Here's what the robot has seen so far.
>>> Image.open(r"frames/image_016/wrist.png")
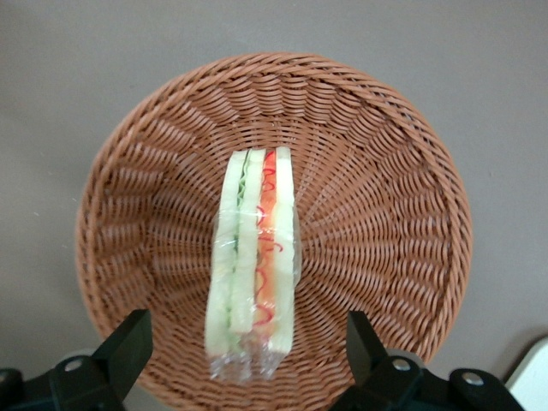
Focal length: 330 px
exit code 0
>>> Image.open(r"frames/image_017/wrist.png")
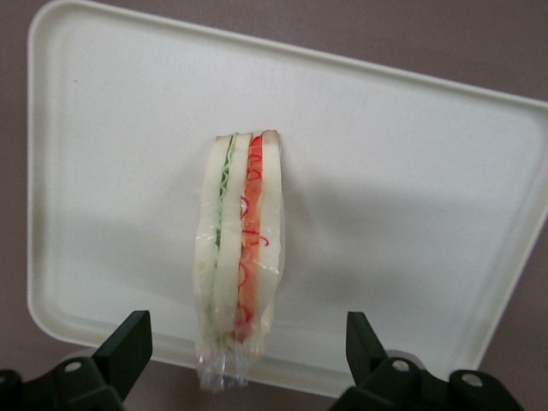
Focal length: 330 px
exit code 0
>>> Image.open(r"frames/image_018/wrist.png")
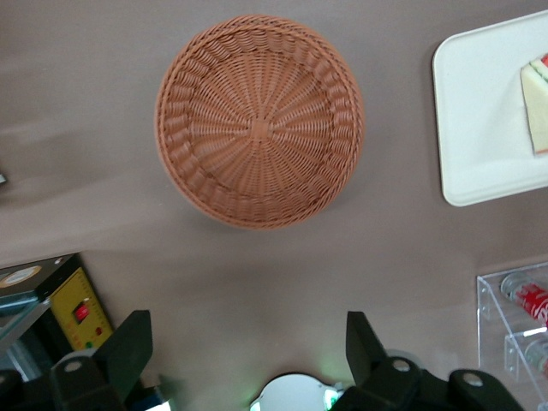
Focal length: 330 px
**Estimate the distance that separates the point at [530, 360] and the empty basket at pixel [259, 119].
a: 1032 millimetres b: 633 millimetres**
b

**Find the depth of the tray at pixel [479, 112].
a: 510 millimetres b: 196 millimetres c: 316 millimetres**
a

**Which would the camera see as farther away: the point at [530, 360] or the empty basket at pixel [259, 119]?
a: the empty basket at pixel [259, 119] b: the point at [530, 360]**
b

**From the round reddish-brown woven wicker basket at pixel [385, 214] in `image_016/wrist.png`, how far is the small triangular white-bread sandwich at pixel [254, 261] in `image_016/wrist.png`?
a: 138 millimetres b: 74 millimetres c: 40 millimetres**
a

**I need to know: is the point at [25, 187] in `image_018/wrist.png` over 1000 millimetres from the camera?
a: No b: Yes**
a

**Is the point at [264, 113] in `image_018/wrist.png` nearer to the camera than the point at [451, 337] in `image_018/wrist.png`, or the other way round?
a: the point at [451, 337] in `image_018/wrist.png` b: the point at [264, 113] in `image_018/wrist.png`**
b

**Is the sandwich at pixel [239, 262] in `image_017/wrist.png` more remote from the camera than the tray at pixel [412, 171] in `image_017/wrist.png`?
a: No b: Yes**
a

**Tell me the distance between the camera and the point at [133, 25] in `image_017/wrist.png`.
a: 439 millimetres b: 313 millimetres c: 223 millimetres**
c

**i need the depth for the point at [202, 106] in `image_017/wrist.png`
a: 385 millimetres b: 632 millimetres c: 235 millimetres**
c

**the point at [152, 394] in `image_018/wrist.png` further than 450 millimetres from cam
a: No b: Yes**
b

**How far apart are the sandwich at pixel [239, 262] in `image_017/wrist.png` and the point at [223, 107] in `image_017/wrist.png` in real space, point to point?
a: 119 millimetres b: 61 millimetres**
a

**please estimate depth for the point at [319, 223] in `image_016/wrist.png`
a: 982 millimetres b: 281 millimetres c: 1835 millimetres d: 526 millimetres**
b

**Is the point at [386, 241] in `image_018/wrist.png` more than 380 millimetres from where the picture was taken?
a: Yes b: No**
a

